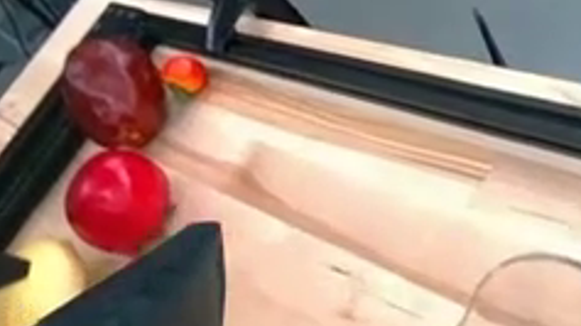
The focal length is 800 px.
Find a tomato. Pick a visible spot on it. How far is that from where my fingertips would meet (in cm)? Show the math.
Where the fingertips would meet: at (424, 258), depth ≈ 10.9 cm
Tomato: at (118, 189), depth ≈ 53.2 cm
Ahead = object depth − fingertip depth = 53.2 − 10.9 = 42.3 cm
Right of the fingertips ≈ -16.3 cm
Down from the fingertips ≈ 2.6 cm
Total distance = √(ahead² + right² + down²) = √(42.3² + (-16.3)² + 2.6²) = 45.4 cm
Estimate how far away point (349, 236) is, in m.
0.471
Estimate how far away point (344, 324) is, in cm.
43.7
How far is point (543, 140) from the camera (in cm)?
43.3
